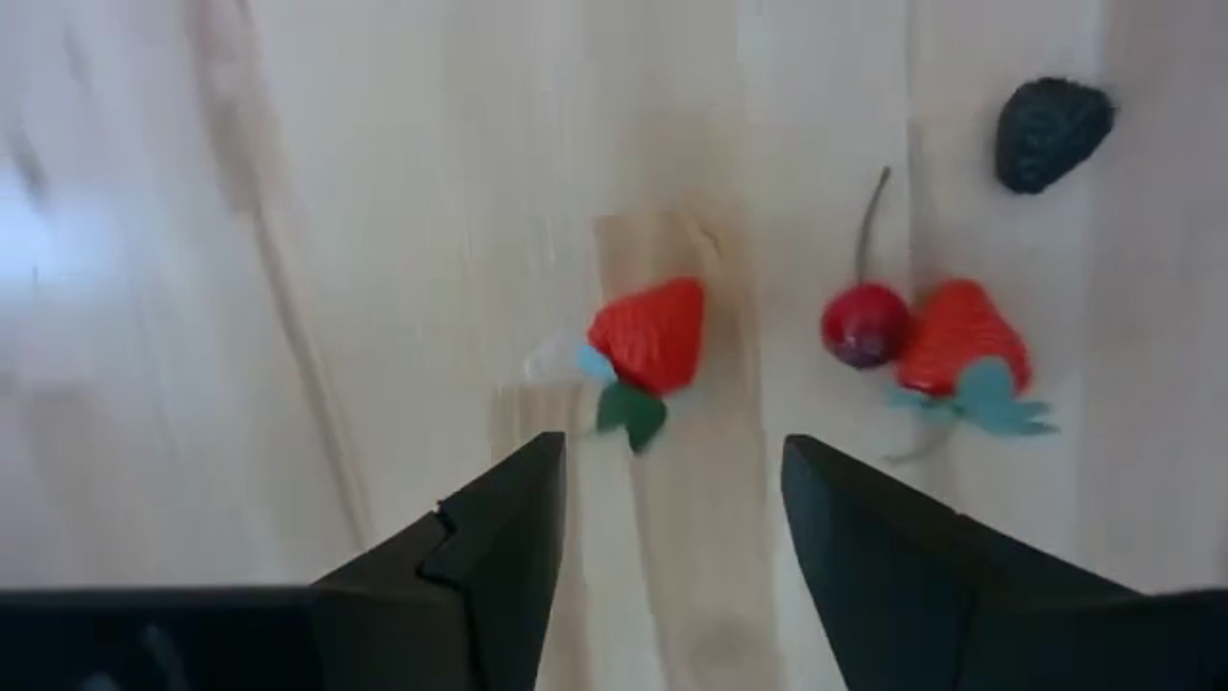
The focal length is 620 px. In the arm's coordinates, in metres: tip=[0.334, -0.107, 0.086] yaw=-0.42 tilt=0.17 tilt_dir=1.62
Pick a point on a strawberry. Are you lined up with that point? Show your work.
Strawberry: at (649, 336)
Going straight down, the gripper lands at: (675, 379)
Offset right in the image ~ -0.008 m
Offset up in the image ~ 0.012 m
Image right, in the arm's axes = (cos(yaw), sin(yaw)) = (cos(-0.42), sin(-0.42)) = (0.913, -0.408)
Image up, in the arm's axes = (-sin(yaw), cos(yaw)) = (0.408, 0.913)
Move = offset right * image right + offset up * image up = -0.008 * (0.913, -0.408) + 0.012 * (0.408, 0.913) = (-0.002, 0.014) m
New position = tip + move = (0.334, -0.107) + (-0.002, 0.014) = (0.332, -0.093) m
Length of the move = sqrt((-0.002)**2 + 0.014**2) = 0.014 m
Lined up (within 0.02 m)? 0.014 < 0.02, so yes
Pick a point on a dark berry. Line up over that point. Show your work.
Dark berry: at (1054, 133)
Going straight down, the gripper lands at: (675, 379)
Offset right in the image ~ 0.092 m
Offset up in the image ~ 0.063 m
Image right, in the arm's axes = (cos(yaw), sin(yaw)) = (cos(-0.42), sin(-0.42)) = (0.913, -0.408)
Image up, in the arm's axes = (-sin(yaw), cos(yaw)) = (0.408, 0.913)
Move = offset right * image right + offset up * image up = 0.092 * (0.913, -0.408) + 0.063 * (0.408, 0.913) = (0.110, 0.020) m
New position = tip + move = (0.334, -0.107) + (0.110, 0.020) = (0.444, -0.087) m
Length of the move = sqrt(0.110**2 + 0.020**2) = 0.112 m
Lined up to begin with (within 0.02 m)? 0.112 >= 0.02, so no
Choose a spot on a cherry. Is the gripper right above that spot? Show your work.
Cherry: at (866, 321)
Going straight down, the gripper lands at: (675, 379)
Offset right in the image ~ 0.051 m
Offset up in the image ~ 0.015 m
Image right, in the arm's axes = (cos(yaw), sin(yaw)) = (cos(-0.42), sin(-0.42)) = (0.913, -0.408)
Image up, in the arm's axes = (-sin(yaw), cos(yaw)) = (0.408, 0.913)
Move = offset right * image right + offset up * image up = 0.051 * (0.913, -0.408) + 0.015 * (0.408, 0.913) = (0.053, -0.007) m
New position = tip + move = (0.334, -0.107) + (0.053, -0.007) = (0.387, -0.114) m
Length of the move = sqrt(0.053**2 + (-0.007)**2) = 0.053 m
Lined up (within 0.02 m)? 0.053 >= 0.02, so no
